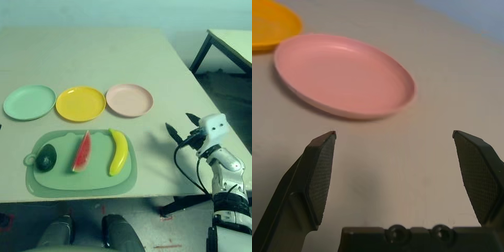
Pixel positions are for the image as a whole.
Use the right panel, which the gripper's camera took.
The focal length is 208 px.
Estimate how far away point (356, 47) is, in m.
0.359
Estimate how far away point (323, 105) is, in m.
0.233
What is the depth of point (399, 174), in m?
0.221
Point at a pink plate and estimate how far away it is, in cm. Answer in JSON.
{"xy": [344, 76], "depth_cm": 30.6}
